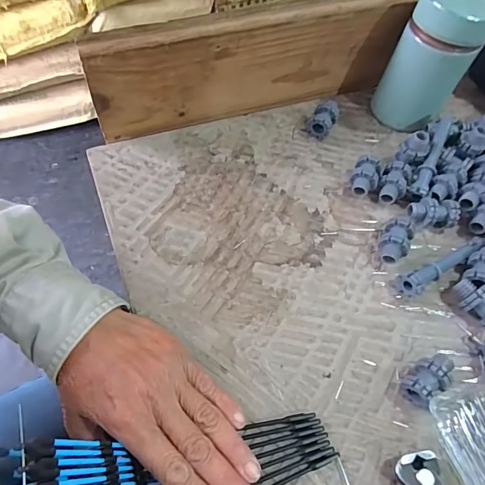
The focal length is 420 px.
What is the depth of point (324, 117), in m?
0.40
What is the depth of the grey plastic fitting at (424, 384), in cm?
28.7
